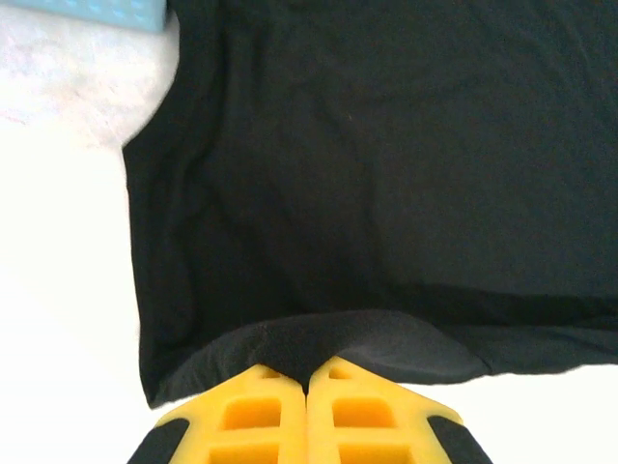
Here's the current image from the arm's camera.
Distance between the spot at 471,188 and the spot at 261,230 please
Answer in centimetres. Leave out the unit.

20.0

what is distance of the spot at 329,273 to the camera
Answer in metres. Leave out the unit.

0.305

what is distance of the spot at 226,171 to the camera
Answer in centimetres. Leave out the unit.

29.4

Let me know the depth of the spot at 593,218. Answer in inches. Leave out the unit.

15.2

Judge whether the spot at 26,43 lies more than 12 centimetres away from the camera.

yes

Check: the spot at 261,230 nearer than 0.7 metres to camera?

yes

